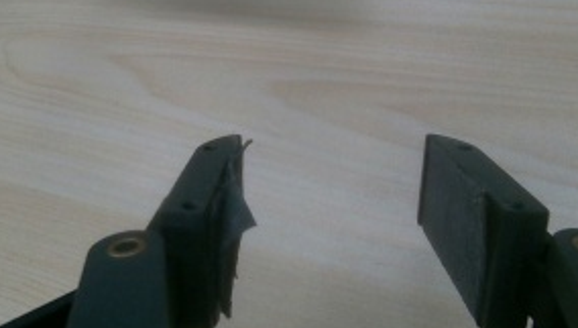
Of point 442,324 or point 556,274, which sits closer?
point 556,274

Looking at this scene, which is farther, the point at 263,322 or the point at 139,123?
the point at 139,123

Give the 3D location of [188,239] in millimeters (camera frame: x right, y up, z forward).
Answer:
(-16, -12, 71)

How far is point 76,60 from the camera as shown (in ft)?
0.700

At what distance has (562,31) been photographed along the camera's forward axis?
157 millimetres

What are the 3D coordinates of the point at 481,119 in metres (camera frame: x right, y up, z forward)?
(0.067, 0.016, 0.152)

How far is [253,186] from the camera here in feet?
0.537

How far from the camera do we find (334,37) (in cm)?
18.1

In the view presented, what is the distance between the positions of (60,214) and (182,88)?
71 mm

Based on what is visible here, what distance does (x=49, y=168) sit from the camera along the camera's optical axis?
191 mm

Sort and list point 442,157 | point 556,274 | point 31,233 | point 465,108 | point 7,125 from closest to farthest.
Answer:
1. point 556,274
2. point 442,157
3. point 465,108
4. point 31,233
5. point 7,125

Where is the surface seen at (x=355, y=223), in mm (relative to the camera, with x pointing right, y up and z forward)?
(22, -20, 149)

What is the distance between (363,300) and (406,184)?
0.040 metres

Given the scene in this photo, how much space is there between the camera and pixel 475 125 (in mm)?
152

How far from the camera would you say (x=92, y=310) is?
57 mm

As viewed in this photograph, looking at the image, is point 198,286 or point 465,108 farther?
point 465,108

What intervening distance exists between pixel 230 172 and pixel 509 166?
0.099 m

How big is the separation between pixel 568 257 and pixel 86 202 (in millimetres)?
167

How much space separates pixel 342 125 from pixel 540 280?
0.330 feet

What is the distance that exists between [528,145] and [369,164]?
5.2 centimetres

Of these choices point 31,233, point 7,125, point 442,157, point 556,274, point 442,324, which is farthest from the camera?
point 7,125

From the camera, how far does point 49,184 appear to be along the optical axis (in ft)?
0.614

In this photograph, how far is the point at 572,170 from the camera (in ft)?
0.454
